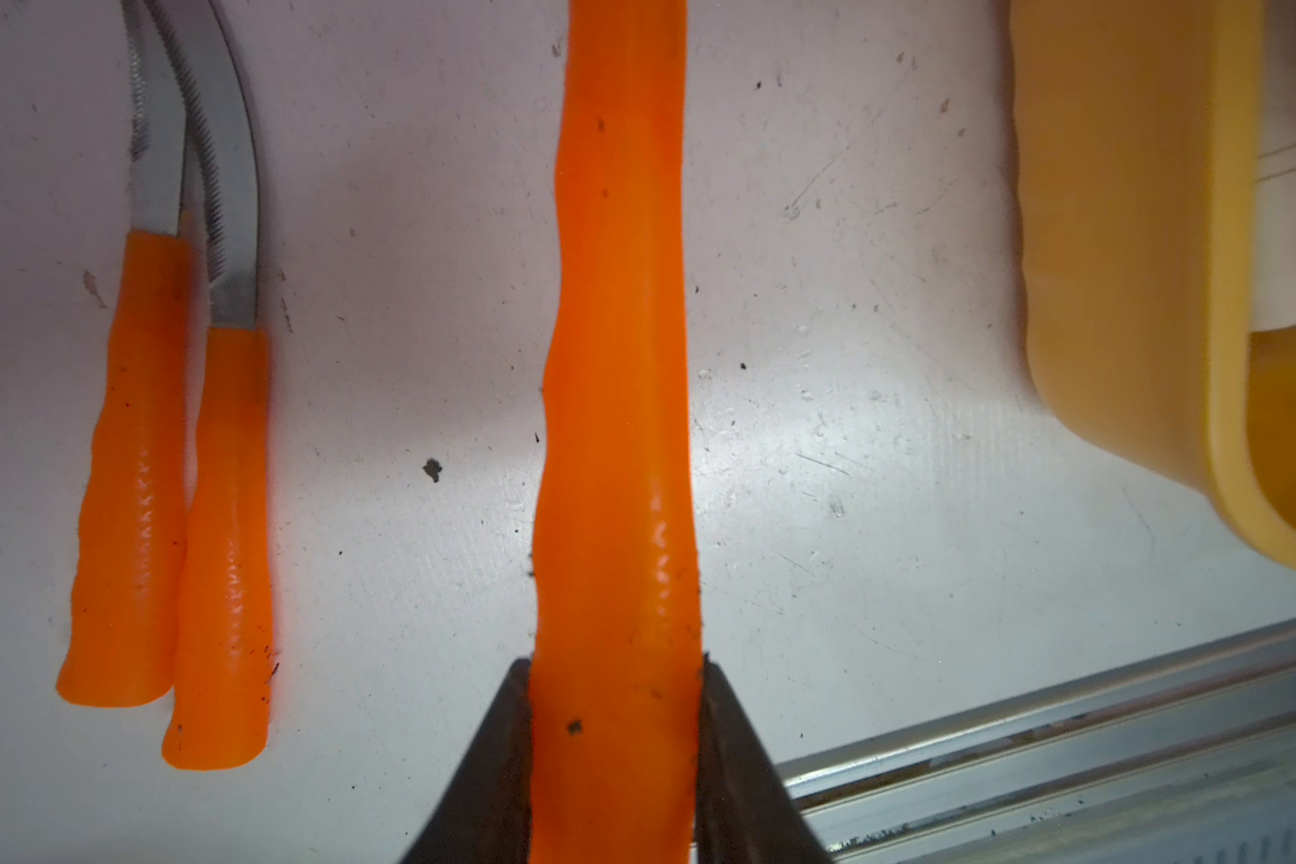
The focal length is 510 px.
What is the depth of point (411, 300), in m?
0.161
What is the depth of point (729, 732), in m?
0.074
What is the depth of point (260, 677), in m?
0.174
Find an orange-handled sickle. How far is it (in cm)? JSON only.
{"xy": [134, 507], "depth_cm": 15.4}
